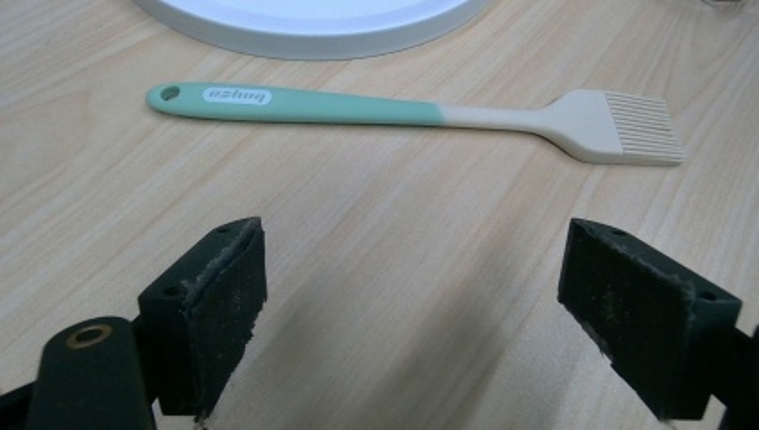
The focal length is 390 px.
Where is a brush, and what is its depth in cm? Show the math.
Pixel: (609, 128)
Edge pixels: (150, 106), (672, 129)
Span in pixels = √((672 - 150)² + (129 - 106)²) = 523 px
Physical span ≈ 20.0 cm
Distance from the camera = focal length · physical span / span in pixels = 390 · 20.0 / 523 = 14.9 cm
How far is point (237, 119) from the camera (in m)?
0.14
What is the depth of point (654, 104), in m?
0.16
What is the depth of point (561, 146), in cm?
14.9
